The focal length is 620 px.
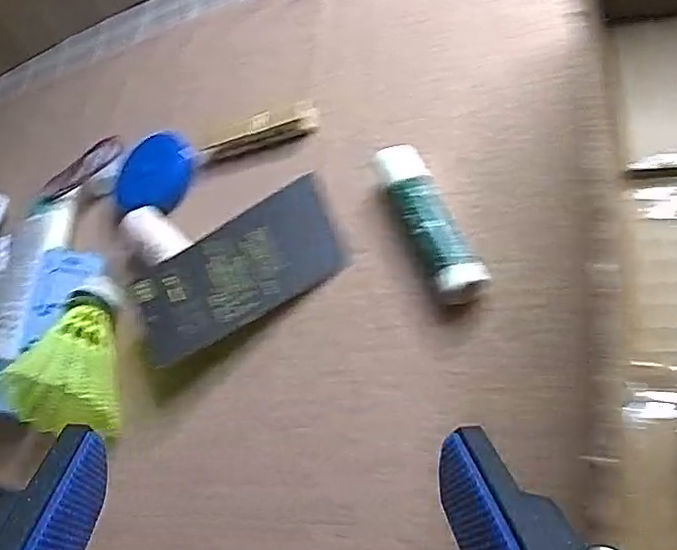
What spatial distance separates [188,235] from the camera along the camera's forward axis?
1.001 feet

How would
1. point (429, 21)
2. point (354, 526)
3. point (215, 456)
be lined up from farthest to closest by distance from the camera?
point (429, 21) → point (215, 456) → point (354, 526)

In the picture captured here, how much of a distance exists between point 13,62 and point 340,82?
376 millimetres

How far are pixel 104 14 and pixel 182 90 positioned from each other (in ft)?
0.531

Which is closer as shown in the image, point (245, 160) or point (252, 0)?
point (245, 160)

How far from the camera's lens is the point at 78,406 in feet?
0.840

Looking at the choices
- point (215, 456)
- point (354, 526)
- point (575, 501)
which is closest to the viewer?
point (575, 501)

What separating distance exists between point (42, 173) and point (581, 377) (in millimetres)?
367

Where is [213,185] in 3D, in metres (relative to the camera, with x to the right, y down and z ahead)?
(-0.064, -0.046, 0.311)

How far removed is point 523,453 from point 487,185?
10.5 centimetres

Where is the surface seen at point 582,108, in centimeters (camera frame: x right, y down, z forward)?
(10.1, -6.7, 23.5)

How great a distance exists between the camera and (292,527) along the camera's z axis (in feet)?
0.729

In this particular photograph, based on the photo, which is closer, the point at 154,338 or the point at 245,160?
the point at 154,338

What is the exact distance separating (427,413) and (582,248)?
82 millimetres

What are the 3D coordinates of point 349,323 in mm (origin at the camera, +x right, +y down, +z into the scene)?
(4, 19, 247)

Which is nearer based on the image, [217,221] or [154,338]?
[154,338]

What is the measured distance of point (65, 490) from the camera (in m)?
0.089

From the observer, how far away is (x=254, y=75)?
0.332 meters

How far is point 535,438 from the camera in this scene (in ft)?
0.650

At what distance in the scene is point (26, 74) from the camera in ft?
1.591

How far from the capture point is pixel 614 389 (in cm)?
13.4

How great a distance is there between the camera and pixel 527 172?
0.776 ft

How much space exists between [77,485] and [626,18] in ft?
0.863
